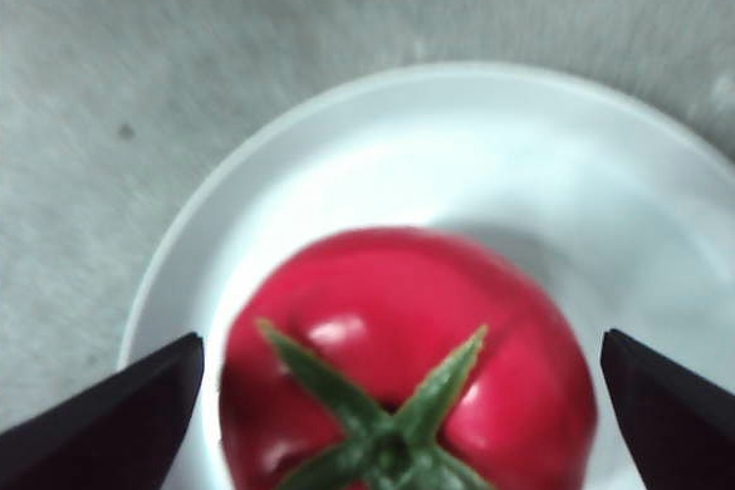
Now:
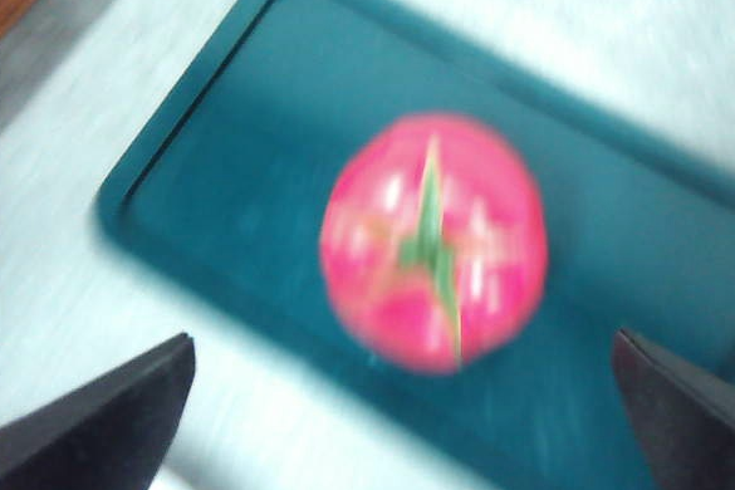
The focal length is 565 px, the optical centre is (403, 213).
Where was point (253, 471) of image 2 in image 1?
out of view
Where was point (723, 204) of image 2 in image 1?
out of view
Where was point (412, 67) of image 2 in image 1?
out of view
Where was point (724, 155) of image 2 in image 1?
out of view
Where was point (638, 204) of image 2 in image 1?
out of view
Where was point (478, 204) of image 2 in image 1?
out of view
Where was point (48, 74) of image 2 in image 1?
out of view
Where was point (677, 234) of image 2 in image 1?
out of view
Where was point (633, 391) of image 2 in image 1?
on the gripper
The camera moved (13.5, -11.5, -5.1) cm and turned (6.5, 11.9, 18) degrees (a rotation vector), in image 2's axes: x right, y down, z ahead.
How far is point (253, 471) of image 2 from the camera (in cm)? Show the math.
Match in image 1: out of view, so can't triangulate
Depth ~ 22.1 cm
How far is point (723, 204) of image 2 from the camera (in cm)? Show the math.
Match in image 1: out of view, so can't triangulate
Depth ~ 23.1 cm
